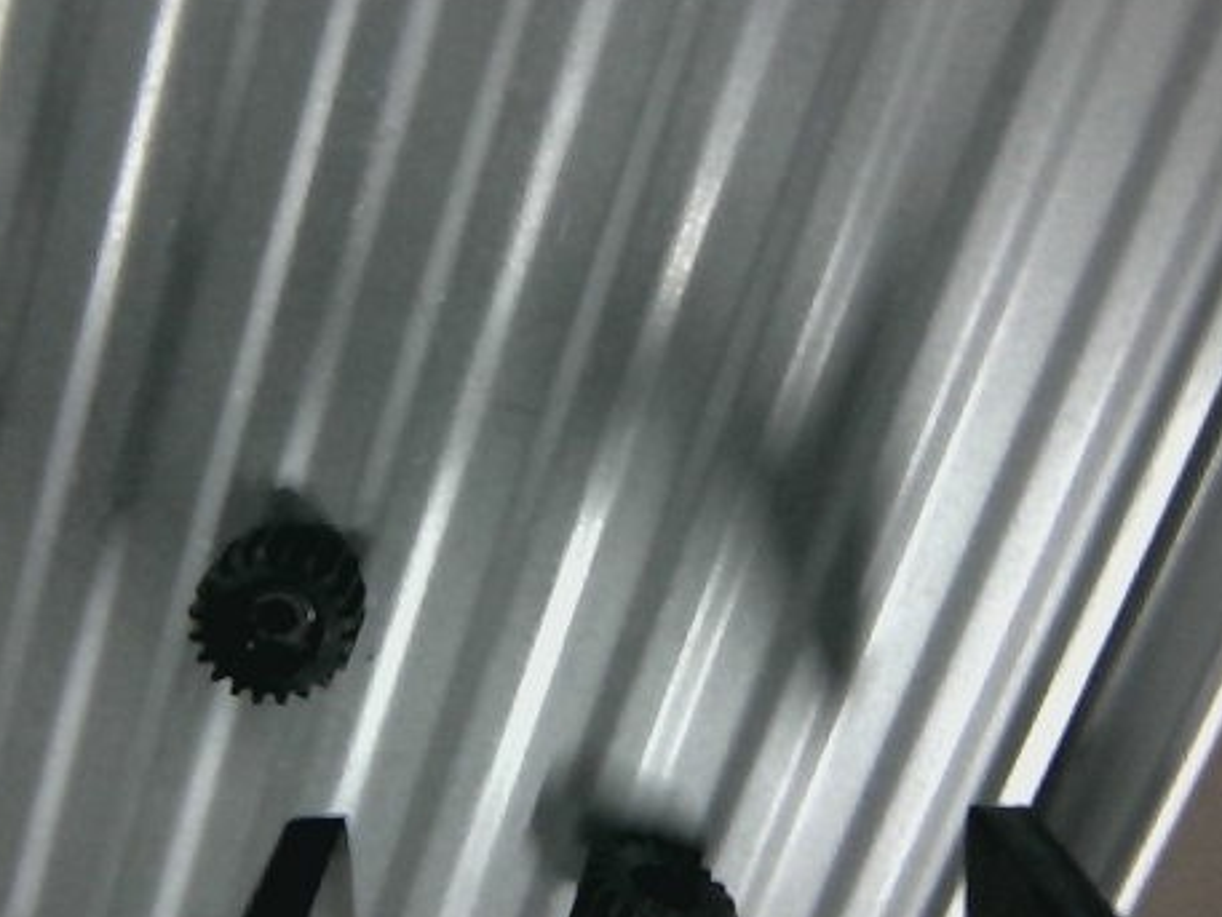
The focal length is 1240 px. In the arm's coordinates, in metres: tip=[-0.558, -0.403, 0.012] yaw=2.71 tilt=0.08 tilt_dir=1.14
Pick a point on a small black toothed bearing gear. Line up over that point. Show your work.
Small black toothed bearing gear: at (279, 605)
Spot straight below the gripper: (647, 805)
Error right in the picture: about -0.048 m
Error up in the picture: about 0.034 m
Picture right, in the arm's axes = (cos(yaw), sin(yaw)) = (cos(2.71), sin(2.71)) = (-0.908, 0.418)
Picture up, in the arm's axes = (-sin(yaw), cos(yaw)) = (-0.418, -0.908)
Move = error right * picture right + error up * picture up = -0.048 * (-0.908, 0.418) + 0.034 * (-0.418, -0.908) = (0.029, -0.051) m
New position = tip + move = (-0.558, -0.403) + (0.029, -0.051) = (-0.529, -0.454) m
Length of the move = sqrt(0.029^2 + (-0.051)^2) = 0.059 m
Lined up already (within 0.02 m)? 0.059 >= 0.02, so no
